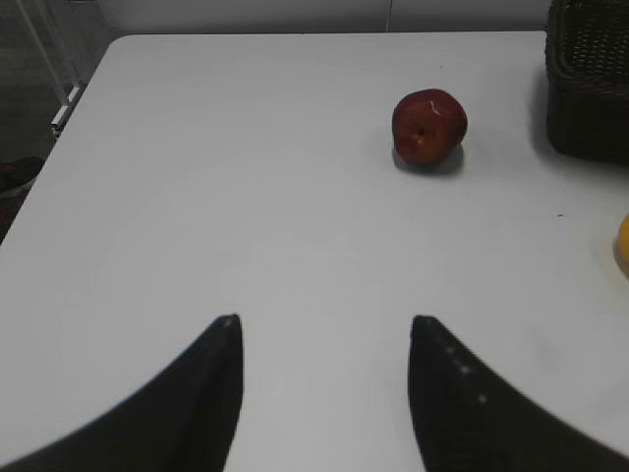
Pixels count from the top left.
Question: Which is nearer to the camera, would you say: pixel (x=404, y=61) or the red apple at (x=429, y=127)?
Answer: Should be the red apple at (x=429, y=127).

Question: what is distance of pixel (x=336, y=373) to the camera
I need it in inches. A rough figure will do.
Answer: 14 in, roughly.

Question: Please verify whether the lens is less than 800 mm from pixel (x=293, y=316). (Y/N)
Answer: Y

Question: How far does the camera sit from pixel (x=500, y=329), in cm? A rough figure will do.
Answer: The depth is 38 cm.

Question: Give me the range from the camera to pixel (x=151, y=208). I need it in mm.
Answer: 467 mm.

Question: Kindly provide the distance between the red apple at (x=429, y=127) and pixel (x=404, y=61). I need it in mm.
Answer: That's roughly 200 mm.

